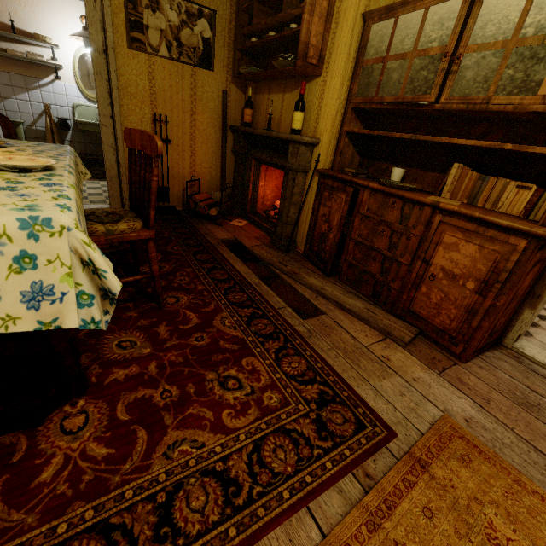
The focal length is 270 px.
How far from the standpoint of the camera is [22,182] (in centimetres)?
113

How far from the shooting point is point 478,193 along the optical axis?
6.38 ft

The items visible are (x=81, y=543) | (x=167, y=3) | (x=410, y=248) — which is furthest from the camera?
(x=167, y=3)

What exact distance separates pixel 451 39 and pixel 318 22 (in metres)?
1.21

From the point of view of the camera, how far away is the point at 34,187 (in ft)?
3.63

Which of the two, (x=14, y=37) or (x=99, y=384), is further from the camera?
(x=14, y=37)

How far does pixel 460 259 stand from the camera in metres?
1.81

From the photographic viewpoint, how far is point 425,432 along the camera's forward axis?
4.47 feet

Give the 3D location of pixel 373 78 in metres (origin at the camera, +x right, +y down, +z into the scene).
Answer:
(0.84, -1.63, 2.29)

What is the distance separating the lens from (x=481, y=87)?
1.71 metres

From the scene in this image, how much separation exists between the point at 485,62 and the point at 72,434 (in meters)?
2.93

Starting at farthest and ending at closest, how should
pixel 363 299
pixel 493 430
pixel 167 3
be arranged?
pixel 167 3 → pixel 363 299 → pixel 493 430

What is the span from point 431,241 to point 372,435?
53.6 inches

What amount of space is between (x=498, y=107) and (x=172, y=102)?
3.36m

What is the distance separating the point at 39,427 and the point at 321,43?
3356 millimetres

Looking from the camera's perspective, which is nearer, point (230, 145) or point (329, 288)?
point (329, 288)

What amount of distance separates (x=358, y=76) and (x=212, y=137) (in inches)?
85.5

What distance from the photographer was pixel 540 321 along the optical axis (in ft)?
8.49

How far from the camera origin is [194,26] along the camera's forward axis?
3186 millimetres

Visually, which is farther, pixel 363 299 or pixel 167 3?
pixel 167 3

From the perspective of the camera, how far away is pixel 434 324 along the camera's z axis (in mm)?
2012

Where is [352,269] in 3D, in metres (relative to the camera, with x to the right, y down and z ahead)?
(0.76, -0.04, 2.61)

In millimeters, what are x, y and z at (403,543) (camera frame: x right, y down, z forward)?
(451, 938, 946)
